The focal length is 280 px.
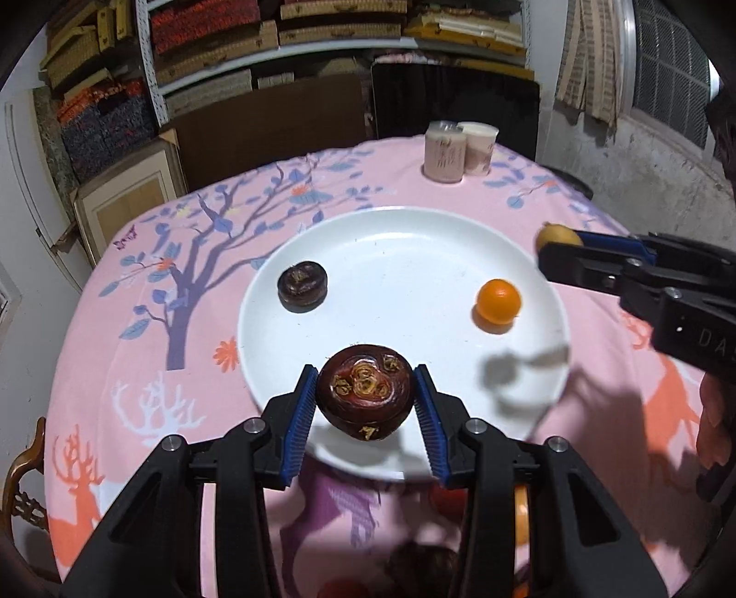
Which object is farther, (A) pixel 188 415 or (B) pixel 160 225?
(B) pixel 160 225

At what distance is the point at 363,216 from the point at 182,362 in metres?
0.231

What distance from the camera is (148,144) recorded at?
0.802 metres

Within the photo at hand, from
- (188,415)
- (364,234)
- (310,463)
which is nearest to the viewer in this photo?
(310,463)

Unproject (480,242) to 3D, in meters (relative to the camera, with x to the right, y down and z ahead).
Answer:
(0.118, -0.061, 0.263)

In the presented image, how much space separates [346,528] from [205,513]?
9.8 cm

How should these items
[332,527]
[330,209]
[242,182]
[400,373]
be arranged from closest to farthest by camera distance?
[400,373] < [332,527] < [330,209] < [242,182]

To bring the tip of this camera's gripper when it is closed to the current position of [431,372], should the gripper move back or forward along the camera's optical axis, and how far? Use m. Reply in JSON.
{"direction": "forward", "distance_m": 0.065}

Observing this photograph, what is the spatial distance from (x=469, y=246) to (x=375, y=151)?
1.129 ft

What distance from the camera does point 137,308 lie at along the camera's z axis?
262 millimetres

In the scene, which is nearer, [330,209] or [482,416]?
[482,416]

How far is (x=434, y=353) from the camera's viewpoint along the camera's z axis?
0.205 meters

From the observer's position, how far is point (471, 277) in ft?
0.835

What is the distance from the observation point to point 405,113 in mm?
1025

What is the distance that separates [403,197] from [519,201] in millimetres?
179

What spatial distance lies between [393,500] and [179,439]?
13.4 centimetres

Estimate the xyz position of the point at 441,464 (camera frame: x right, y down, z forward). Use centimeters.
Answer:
(2.2, 4.6, 6.9)

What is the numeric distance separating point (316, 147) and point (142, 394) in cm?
119.5

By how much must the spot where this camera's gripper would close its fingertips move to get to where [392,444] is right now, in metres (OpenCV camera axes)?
(0.018, 0.051, 0.027)

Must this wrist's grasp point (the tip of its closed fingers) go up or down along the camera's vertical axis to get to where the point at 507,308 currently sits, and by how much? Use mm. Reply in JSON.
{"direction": "up", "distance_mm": 31}

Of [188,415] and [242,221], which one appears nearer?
[188,415]

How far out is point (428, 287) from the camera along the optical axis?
0.251 metres

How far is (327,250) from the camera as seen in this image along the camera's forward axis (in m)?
0.275

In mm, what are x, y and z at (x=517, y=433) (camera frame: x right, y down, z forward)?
(87, 74, 131)

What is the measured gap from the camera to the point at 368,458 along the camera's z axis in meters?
0.139

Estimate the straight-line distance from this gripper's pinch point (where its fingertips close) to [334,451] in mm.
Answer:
48

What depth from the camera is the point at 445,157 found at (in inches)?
14.71
